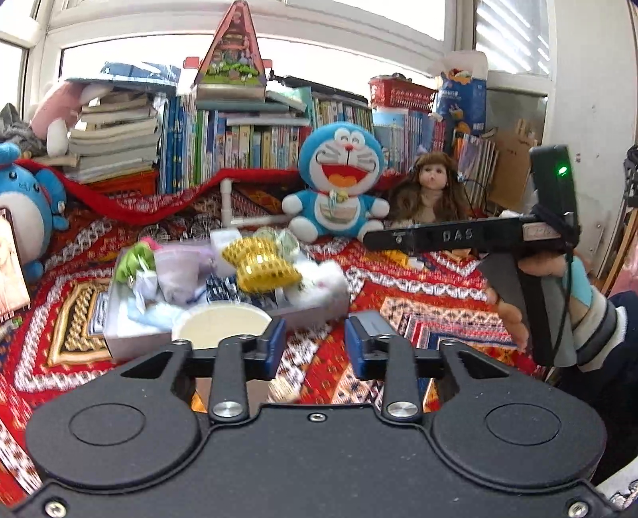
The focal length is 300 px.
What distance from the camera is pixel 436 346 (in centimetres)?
33.8

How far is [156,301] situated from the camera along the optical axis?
1.124ft

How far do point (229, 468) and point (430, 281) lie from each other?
1.644ft

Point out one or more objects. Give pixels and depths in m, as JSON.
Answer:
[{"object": "green scrunchie", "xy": [133, 259], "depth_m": 0.353}, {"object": "tray", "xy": [132, 346], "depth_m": 0.258}]

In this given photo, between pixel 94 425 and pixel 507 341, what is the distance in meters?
0.45

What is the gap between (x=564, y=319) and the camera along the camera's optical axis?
181 millimetres

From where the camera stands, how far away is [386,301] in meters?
0.42

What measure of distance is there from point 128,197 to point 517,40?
1.44 m

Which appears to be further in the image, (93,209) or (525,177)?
(525,177)

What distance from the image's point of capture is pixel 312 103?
699 millimetres

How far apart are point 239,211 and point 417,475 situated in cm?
66.4

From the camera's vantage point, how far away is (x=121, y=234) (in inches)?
19.88

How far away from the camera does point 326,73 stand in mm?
821

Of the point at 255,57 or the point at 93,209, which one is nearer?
the point at 93,209

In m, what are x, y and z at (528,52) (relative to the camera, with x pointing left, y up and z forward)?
(-0.845, 0.792, 0.750)

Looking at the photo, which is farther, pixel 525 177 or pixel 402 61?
pixel 402 61

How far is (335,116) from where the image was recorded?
74.4 cm

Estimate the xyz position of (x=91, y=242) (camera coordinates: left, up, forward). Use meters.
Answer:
(0.446, 0.018, 0.466)
